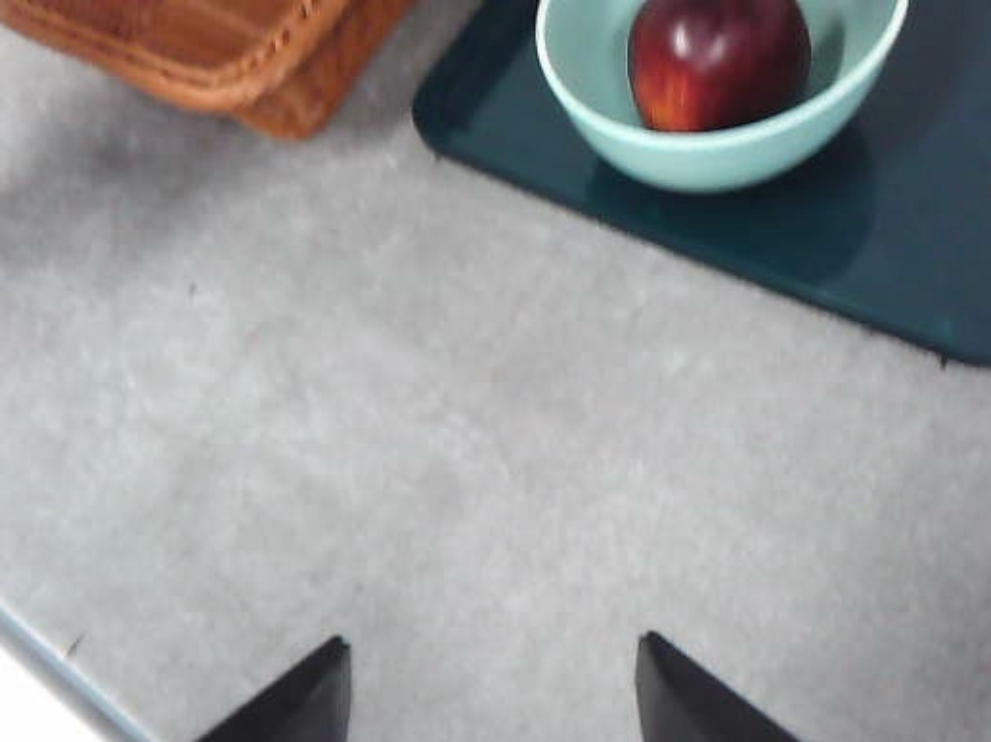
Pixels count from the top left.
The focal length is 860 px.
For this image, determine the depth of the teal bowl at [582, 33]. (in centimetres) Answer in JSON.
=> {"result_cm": 32.5}
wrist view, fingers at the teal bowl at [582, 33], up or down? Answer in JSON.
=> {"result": "up"}
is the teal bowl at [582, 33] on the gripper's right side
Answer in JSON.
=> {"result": true}
